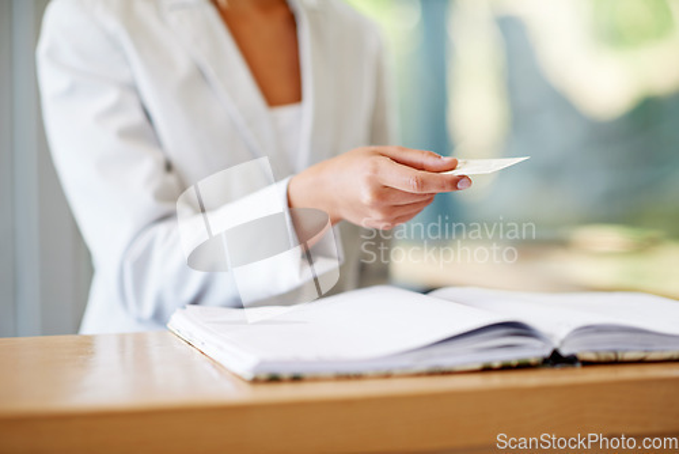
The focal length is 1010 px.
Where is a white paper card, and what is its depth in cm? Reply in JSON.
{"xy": [484, 166], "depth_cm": 80.6}
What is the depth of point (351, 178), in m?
0.926
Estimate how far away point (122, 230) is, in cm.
114.1
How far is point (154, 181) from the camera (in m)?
1.155
